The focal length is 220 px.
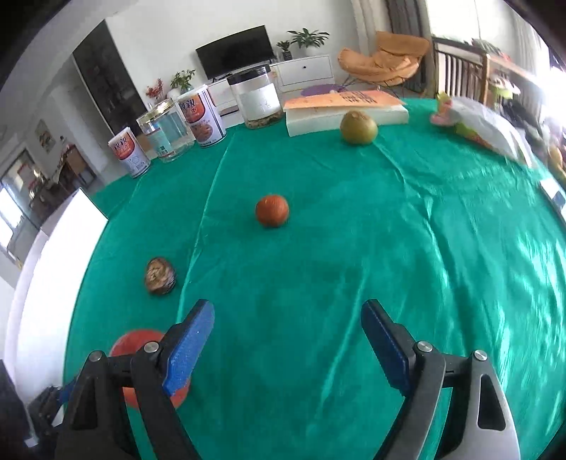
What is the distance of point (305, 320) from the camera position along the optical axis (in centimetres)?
14.9

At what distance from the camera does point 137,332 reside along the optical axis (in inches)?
4.61

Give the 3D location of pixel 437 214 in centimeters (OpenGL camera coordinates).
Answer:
(14.4, 2.7, -17.1)

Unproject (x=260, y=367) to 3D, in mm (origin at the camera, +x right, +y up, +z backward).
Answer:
(-19, -88, -135)

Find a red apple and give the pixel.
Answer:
[131,343]

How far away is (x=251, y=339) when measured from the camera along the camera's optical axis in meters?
0.150

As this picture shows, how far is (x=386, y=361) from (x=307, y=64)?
2690mm

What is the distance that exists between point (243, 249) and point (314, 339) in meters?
0.105

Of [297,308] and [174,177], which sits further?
[174,177]

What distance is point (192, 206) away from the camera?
10.51 inches

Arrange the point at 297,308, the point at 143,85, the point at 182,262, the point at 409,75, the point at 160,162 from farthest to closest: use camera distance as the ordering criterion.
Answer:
the point at 143,85 → the point at 409,75 → the point at 160,162 → the point at 182,262 → the point at 297,308

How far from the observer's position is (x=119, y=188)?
41.9cm

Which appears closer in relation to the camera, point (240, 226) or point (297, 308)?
point (297, 308)

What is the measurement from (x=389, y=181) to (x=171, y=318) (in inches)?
10.22

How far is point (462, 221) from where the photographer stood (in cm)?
15.9

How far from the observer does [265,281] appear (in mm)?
177

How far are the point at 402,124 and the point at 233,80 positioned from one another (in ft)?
0.981

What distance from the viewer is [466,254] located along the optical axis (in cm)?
14.0
